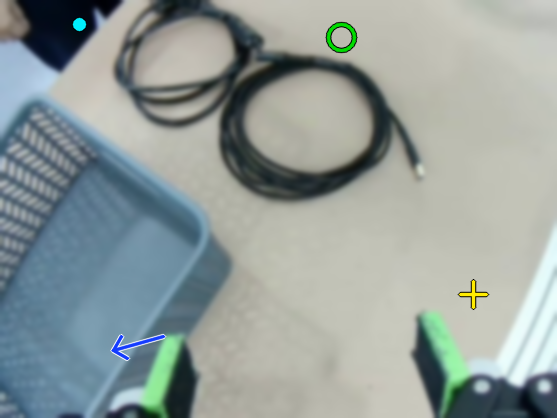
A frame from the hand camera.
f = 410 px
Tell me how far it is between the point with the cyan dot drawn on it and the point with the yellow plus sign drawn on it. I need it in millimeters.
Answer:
855
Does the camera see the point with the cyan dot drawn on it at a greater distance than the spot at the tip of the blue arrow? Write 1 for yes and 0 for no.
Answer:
1
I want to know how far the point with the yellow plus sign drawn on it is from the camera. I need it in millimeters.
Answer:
353
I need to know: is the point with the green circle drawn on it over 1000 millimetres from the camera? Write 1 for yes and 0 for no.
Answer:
0
